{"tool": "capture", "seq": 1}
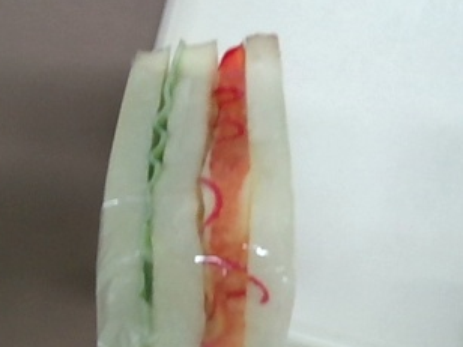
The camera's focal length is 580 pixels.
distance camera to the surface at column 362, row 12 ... 34.5 centimetres
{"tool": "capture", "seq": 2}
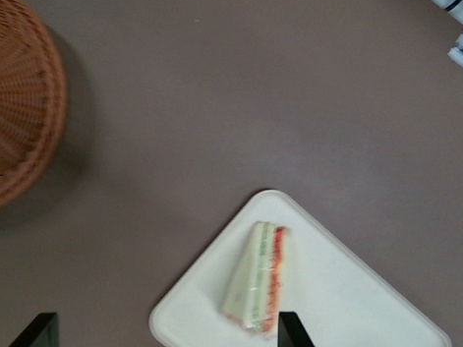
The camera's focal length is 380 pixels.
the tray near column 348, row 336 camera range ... 55.4 centimetres
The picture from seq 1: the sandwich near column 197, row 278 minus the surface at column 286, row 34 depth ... -22.0 centimetres
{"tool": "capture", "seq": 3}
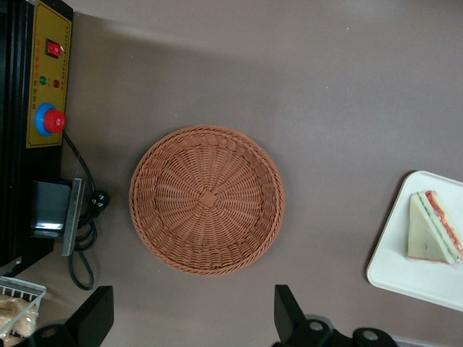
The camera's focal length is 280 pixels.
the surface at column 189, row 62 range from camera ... 53.9 centimetres
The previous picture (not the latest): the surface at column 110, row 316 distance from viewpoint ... 52.6 centimetres
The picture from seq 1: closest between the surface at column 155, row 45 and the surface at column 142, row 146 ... the surface at column 142, row 146
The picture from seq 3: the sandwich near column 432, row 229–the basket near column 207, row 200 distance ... 43.7 centimetres
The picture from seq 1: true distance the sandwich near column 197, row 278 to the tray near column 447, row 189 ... 27.5 centimetres
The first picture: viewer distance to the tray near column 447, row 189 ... 36.5 centimetres
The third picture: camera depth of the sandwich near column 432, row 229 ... 53.4 centimetres
